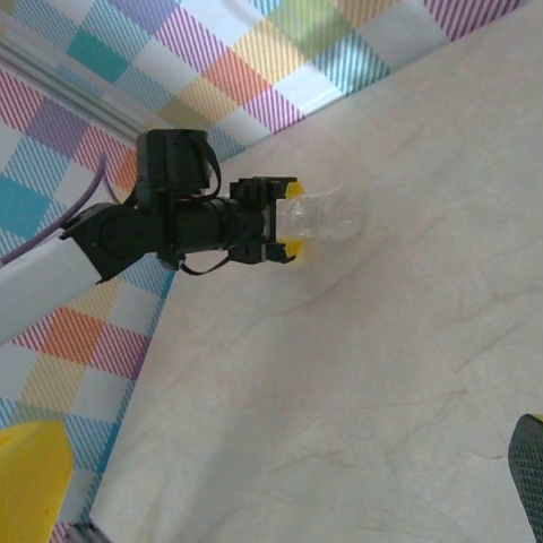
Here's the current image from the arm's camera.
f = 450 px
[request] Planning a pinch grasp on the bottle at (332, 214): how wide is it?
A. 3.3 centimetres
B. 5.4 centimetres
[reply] B.
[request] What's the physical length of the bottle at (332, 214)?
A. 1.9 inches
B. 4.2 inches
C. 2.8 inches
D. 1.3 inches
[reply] B.
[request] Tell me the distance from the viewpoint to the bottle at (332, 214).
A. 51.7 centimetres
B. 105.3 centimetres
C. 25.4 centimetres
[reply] A.
